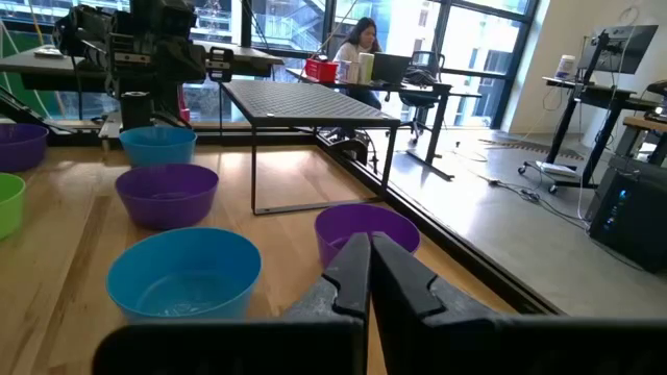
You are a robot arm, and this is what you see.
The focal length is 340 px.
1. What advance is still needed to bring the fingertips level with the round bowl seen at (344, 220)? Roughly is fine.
about 29 centimeters
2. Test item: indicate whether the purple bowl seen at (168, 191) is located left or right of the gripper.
left
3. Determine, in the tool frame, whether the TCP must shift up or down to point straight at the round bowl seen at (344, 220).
down
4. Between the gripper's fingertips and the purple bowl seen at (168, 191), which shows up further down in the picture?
the gripper's fingertips
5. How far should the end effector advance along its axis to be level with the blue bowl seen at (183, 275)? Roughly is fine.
about 18 centimeters
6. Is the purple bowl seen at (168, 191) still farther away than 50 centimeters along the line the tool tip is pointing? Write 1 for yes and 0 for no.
0
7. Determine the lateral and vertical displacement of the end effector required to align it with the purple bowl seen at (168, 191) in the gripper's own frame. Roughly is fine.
left: 25 centimeters and down: 11 centimeters
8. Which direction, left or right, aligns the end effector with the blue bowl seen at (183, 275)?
left
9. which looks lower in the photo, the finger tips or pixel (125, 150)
the finger tips
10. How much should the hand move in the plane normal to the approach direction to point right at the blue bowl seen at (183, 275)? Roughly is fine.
left: 16 centimeters and down: 14 centimeters
